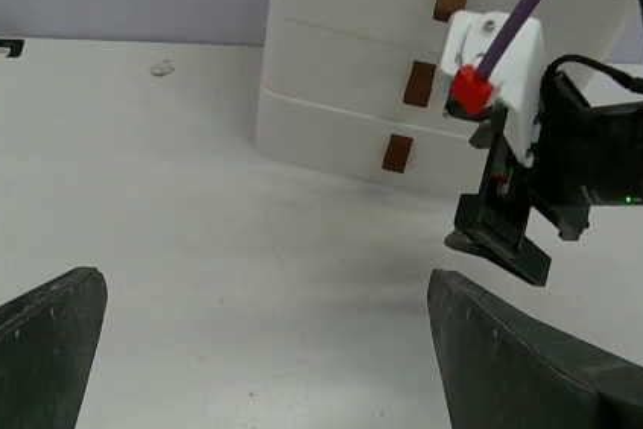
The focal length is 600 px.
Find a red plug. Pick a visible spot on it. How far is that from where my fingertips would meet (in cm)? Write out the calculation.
Where the fingertips would meet: at (263, 283), depth ~ 14.9 cm
Red plug: at (470, 88), depth ~ 28.9 cm
Ahead = object depth - fingertip depth = 28.9 - 14.9 = 14.0 cm
Right of the fingertips ~ 9.5 cm
Down from the fingertips ~ -7.8 cm
Total distance = sqrt(ahead**2 + right**2 + down**2) = sqrt(14.0**2 + 9.5**2 + (-7.8)**2) = 18.6 cm
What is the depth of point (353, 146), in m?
0.554
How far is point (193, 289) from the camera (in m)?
0.479
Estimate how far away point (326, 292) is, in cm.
49.3
